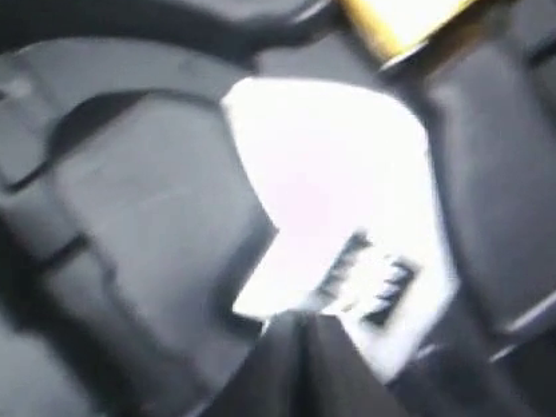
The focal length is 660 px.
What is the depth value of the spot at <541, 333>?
12.5 cm

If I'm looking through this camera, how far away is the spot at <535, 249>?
12.3 cm

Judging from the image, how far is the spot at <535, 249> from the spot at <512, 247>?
0.4 cm

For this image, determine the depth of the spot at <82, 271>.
13.4 cm

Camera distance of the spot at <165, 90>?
13.3 cm

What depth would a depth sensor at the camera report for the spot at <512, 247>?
12.3 cm

